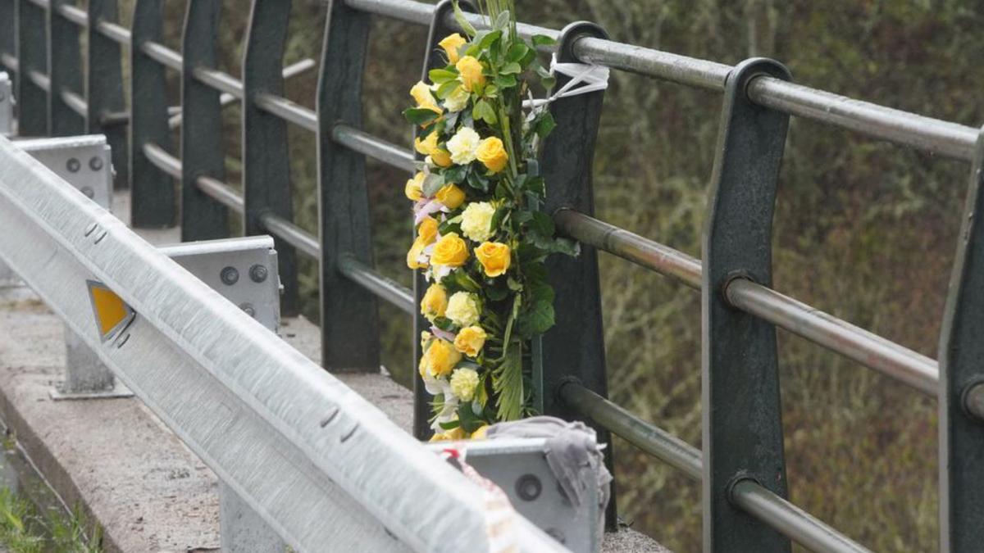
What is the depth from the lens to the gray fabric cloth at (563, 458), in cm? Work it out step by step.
Edge pixels: (487, 427), (605, 509)
Physical size across the view ≈ 15.3 cm
Size in pixels = √((605 − 487)² + (509 − 427)²) = 144 px
Focal length ≈ 4050 px
Distance from the camera = focal length × physical size ÷ size in pixels = 4050 × 15.3 ÷ 144 = 430.3 cm
